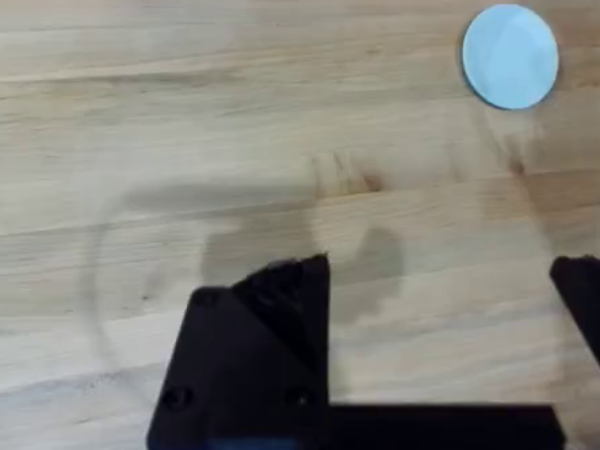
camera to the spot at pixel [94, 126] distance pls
477 mm
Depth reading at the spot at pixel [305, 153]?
504 mm
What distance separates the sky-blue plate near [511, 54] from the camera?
532 mm
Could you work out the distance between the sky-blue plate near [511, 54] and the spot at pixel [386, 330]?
330 mm
